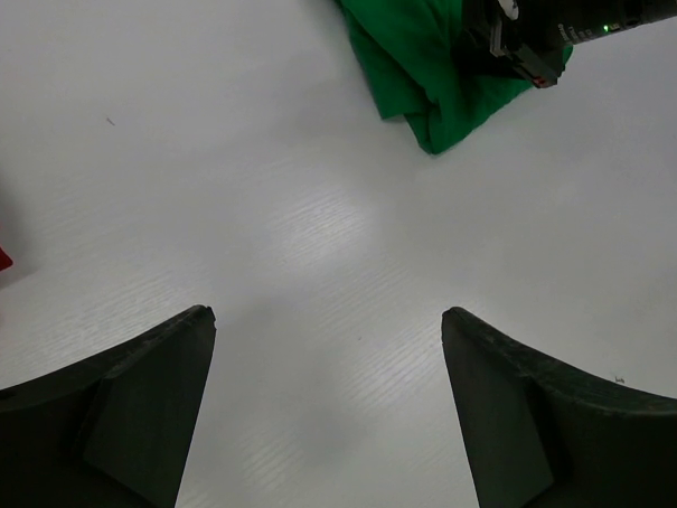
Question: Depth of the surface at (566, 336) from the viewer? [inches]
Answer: 15.3 inches or so.

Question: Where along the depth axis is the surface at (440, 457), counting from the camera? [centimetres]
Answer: About 32.7 centimetres.

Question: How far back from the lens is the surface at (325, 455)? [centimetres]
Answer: Estimated at 30.0 centimetres.

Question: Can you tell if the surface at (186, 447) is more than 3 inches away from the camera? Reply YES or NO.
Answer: YES

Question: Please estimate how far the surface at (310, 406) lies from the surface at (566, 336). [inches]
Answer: Approximately 9.6 inches.

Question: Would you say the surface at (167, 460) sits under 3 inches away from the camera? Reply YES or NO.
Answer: NO

